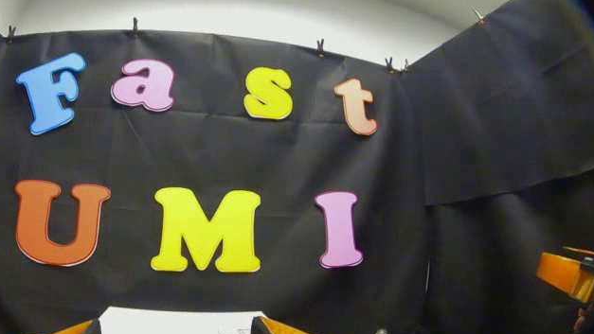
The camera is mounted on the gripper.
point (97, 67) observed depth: 84.1 centimeters
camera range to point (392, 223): 108.8 centimeters
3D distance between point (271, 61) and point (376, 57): 64.5 centimeters
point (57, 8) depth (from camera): 106.3 centimeters
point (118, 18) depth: 117.9 centimeters
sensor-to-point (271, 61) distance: 114.0 centimeters
